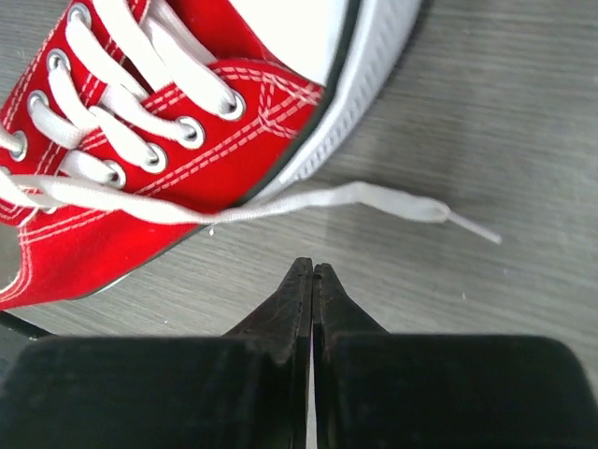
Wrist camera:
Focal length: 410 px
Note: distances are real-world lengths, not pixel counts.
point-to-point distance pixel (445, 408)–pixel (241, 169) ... 11.0 centimetres
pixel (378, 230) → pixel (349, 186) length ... 2.1 centimetres
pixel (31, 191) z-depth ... 13.0 centimetres
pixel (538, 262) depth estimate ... 13.8 centimetres
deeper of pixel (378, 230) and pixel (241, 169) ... Pixel (378, 230)
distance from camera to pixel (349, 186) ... 15.7 centimetres
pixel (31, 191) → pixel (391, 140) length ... 11.9 centimetres
